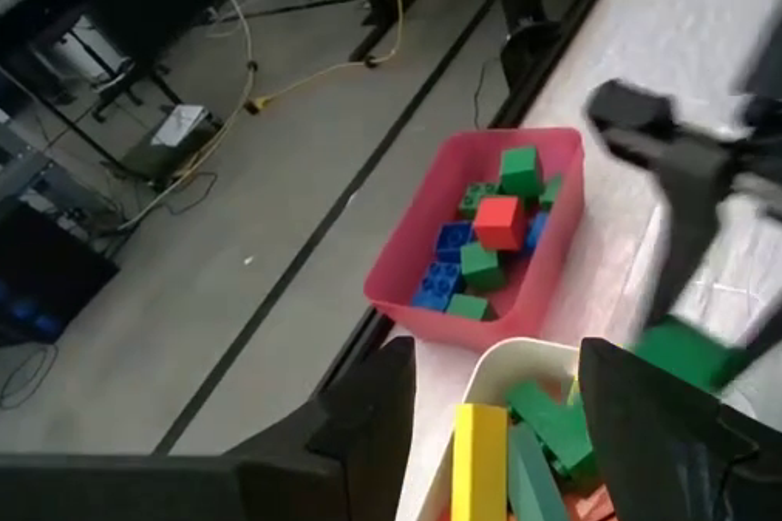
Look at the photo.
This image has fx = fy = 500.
Q1. Rebuilding this photo as paper cutout layers, should the long green block seen at column 538, row 509 be placed in front of the red block seen at column 501, row 220?
A1. Yes.

Q2. In pixel coordinates with the origin at the top-left and y increasing downward, which has the larger y value: the blue brick seen at column 456, row 235 or the long green block seen at column 538, row 509?
A2. The long green block.

Q3. To make 'the red block seen at column 501, row 220 is ___ the camera than the long green block seen at column 538, row 509' false, which would you put in the blank, farther from or closer to?
A3. Closer to.

